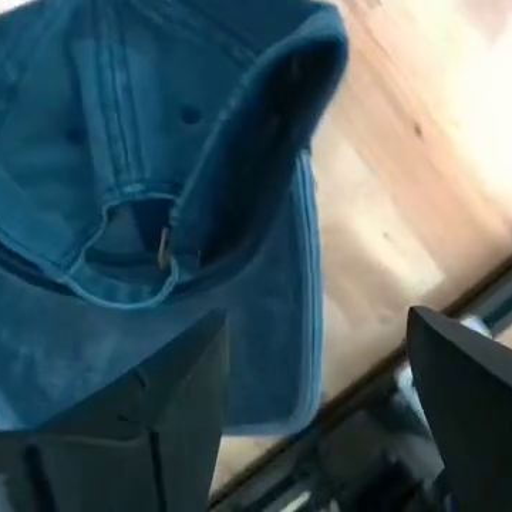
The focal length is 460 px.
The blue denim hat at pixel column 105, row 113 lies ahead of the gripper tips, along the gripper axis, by 115mm.
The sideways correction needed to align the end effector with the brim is 124mm left.
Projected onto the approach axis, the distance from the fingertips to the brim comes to 88mm.
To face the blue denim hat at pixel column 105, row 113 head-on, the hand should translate 89mm left and 42mm up.
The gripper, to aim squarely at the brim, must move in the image down.
